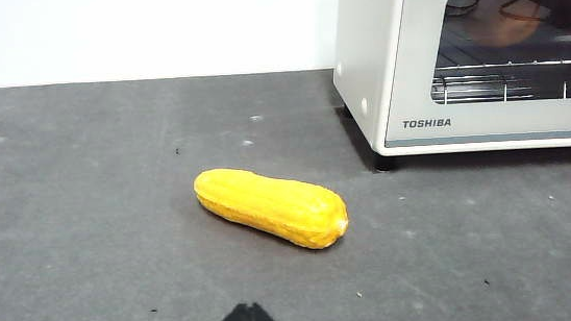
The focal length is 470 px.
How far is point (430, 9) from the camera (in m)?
0.35
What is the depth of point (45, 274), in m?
0.34
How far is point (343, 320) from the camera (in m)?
0.29
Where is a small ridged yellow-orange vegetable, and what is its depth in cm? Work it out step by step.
Position in the image: (305, 213)
Opposite edges: (264, 231), (277, 179)
Size in pixels = √((277 − 264)² + (231 − 179)²) = 54 px
Real size ≈ 4.0 cm
Distance = focal length × real size / size in pixels = 470 × 4.0 / 54 = 34.8 cm
